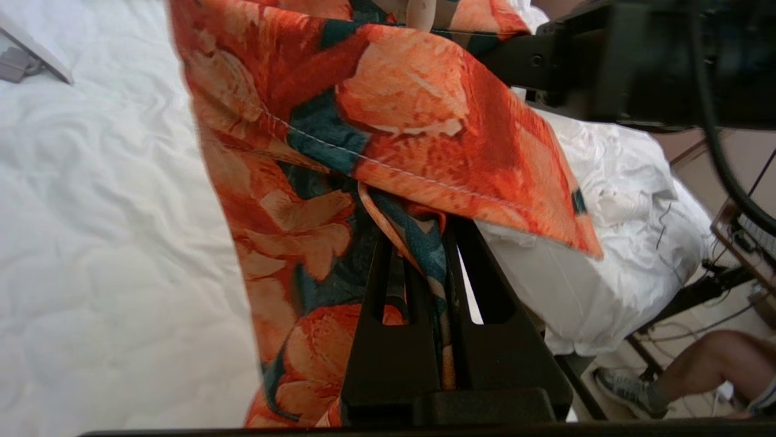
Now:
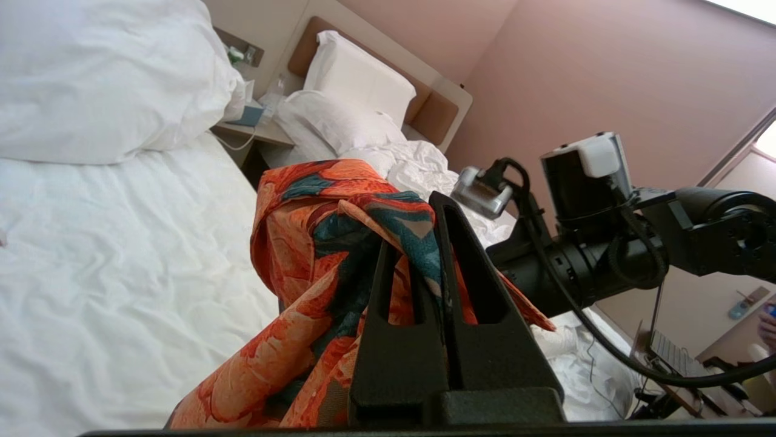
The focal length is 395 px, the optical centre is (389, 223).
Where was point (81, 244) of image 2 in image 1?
[141, 85]
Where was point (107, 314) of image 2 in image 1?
[176, 156]
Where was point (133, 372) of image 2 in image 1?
[206, 210]
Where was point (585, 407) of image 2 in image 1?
[646, 272]
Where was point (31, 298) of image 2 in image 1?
[106, 137]
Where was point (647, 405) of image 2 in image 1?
[713, 275]
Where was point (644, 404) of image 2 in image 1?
[710, 274]
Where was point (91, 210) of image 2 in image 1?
[145, 49]
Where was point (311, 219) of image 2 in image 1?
moved
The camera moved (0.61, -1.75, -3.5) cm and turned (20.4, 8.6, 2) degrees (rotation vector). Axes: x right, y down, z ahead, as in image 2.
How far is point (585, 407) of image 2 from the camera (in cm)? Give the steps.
Same point in image 1: (646, 272)
Lens distortion: small
Corrected for the turn = (646, 272) rotated by (-20.4, -8.6, -2) degrees = (594, 408)
Parallax in x = 594 − 585 = 9 px, too small to triangulate
Depth ≈ 116.3 cm
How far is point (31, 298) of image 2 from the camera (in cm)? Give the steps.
Same point in image 1: (106, 137)
Lens distortion: small
Corrected for the turn = (106, 137) rotated by (-20.4, -8.6, -2) degrees = (8, 290)
Parallax in x = 8 − 31 = -23 px
Pixels from centre = 8 − 389 = -381 px
Depth = (focal length × move right − pixels from centre × move ahead) / parallax = (395 × 0.61 − (-381) × (-3.5)) / (-23) = (240.95 − 1333.5) / (-23) = -1092.55 / (-23) = 47.5 cm
